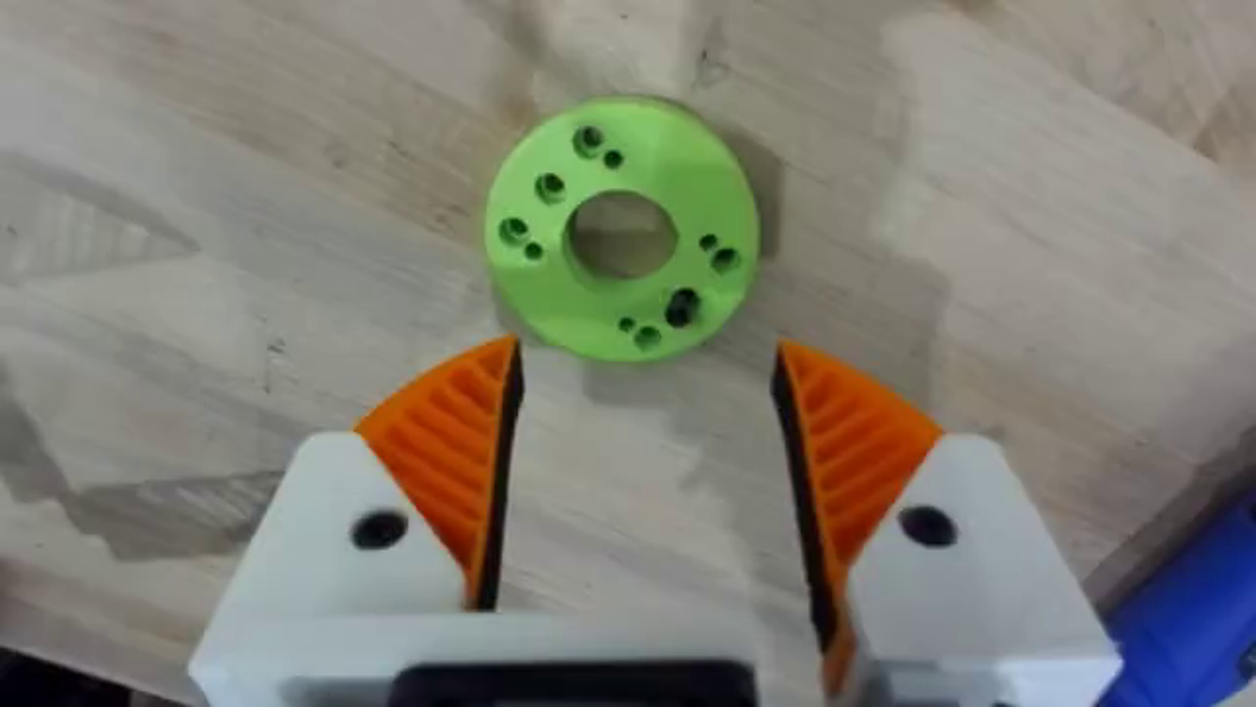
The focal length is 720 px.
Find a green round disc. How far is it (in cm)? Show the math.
Location: (625, 144)
Edges: (527, 135), (719, 327)
Size in pixels = sqrt((719 - 527)**2 + (327 - 135)**2) = 272 px
Actual size ~ 8.6 cm
Distance = focal length * actual size / size in pixels = 720 * 8.6 / 272 = 22.8 cm
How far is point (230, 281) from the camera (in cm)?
26.2
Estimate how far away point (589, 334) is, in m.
0.244
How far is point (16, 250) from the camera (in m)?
0.260
